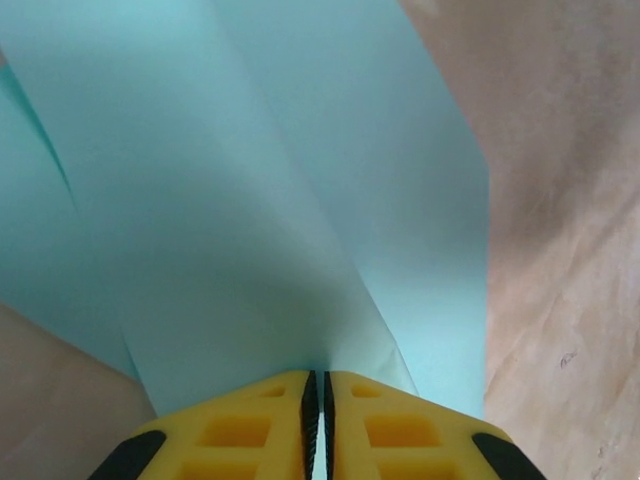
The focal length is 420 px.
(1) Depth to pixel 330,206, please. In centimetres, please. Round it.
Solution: About 9 centimetres from the camera.
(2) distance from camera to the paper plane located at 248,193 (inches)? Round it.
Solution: I'd estimate 3 inches.
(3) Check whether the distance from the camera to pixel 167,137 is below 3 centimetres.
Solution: Nope
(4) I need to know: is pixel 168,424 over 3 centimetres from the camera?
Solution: Yep
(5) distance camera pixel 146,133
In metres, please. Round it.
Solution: The camera is 0.07 metres from pixel 146,133.
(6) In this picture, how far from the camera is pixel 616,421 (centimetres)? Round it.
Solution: 21 centimetres or so.
